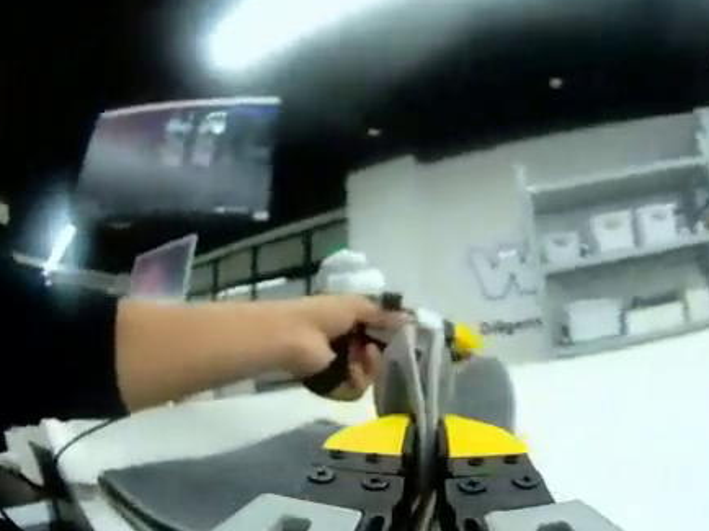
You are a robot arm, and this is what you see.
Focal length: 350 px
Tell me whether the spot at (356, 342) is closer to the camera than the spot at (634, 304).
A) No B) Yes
B)

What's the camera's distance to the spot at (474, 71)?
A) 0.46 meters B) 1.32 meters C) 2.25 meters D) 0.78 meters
C)

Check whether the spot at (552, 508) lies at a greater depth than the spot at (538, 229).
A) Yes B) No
B)

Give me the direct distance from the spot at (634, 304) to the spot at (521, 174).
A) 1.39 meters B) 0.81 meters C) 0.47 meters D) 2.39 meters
A)

